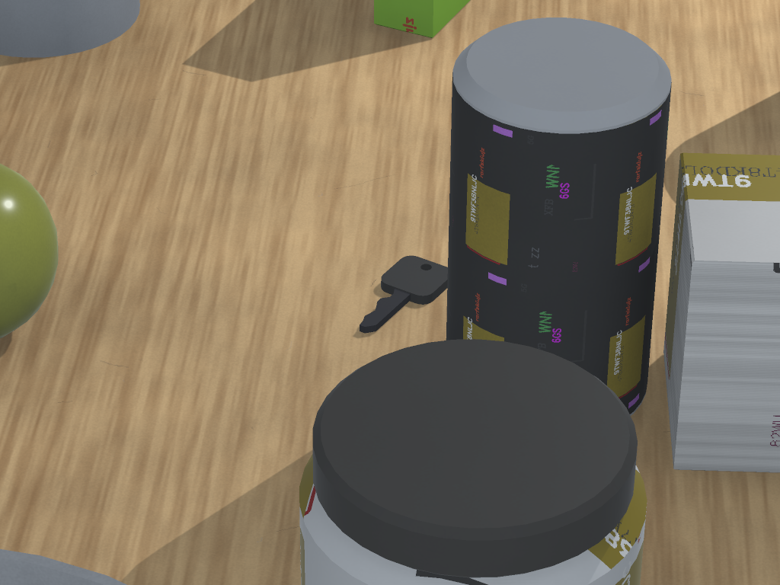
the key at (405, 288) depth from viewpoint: 86.7 centimeters
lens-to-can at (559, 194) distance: 74.5 centimeters
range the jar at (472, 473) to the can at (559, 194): 16.9 centimeters
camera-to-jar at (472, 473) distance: 59.5 centimeters
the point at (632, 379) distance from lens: 79.9 centimeters
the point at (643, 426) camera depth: 81.0 centimeters
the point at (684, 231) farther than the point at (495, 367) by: 14.5 centimeters
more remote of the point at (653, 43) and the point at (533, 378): the point at (653, 43)
